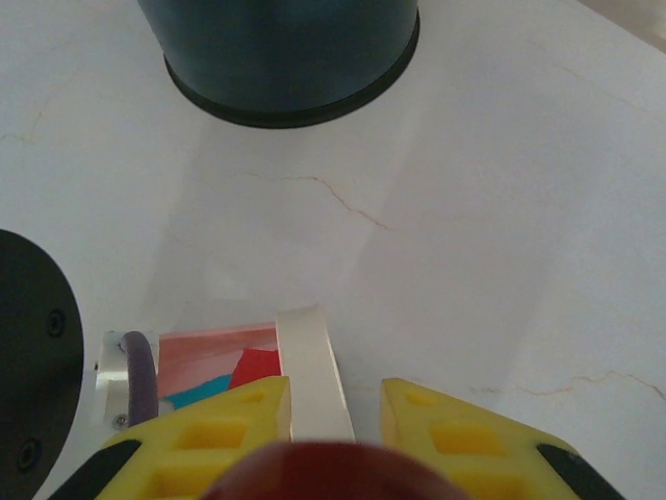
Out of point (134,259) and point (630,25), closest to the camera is point (134,259).
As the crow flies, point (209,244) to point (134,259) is 2.2 inches.
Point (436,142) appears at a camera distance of 12.4 inches.
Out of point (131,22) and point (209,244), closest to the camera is point (209,244).
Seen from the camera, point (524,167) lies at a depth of 11.9 inches.
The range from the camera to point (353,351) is 10.2 inches.
